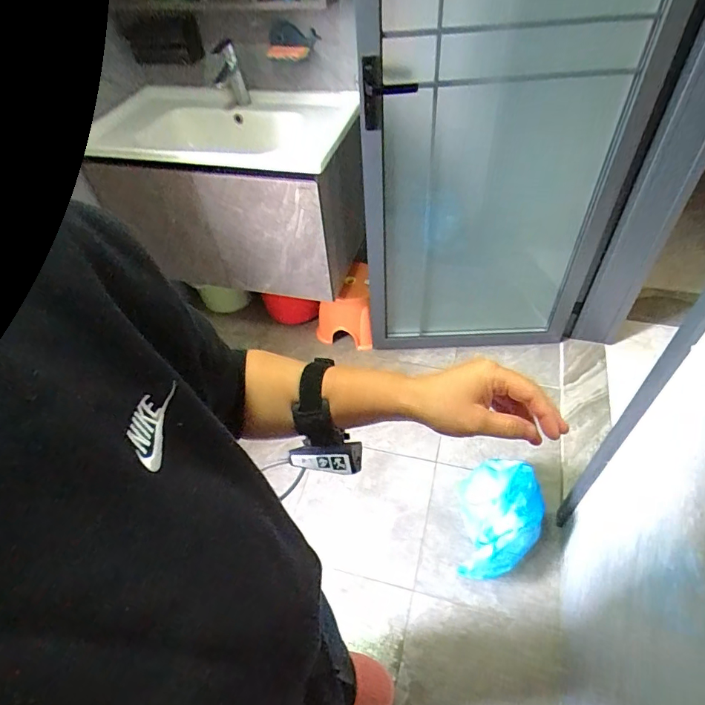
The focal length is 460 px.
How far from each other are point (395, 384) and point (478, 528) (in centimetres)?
103.8

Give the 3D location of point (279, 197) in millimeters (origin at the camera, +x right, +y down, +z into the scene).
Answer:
(-207, -438, 1306)

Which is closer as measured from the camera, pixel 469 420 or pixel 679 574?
pixel 469 420

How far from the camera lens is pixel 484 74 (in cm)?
121.9

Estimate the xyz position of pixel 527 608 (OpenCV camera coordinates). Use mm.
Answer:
(459, 673, 1212)

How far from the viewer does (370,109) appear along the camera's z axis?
1091mm

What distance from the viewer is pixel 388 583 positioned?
4.177 feet

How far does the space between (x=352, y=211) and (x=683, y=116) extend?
3.067 feet

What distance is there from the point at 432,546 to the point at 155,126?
1.579m

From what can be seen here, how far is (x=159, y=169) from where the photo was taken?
1369mm

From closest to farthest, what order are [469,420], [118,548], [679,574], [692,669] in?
[118,548] → [469,420] → [692,669] → [679,574]

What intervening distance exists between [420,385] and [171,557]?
0.799ft

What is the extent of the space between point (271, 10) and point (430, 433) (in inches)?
54.11

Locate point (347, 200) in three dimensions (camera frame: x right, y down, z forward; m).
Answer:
(-0.015, -0.475, 1.444)

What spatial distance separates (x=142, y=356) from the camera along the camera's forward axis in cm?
24.0

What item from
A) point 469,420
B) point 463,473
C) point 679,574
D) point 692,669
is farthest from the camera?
point 463,473

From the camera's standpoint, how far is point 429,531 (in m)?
1.357

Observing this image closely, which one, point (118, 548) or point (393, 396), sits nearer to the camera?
point (118, 548)

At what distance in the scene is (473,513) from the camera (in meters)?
1.310

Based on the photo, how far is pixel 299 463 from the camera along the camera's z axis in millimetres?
462

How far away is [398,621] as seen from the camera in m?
1.255

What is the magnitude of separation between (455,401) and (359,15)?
1.000 metres

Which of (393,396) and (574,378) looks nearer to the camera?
(393,396)
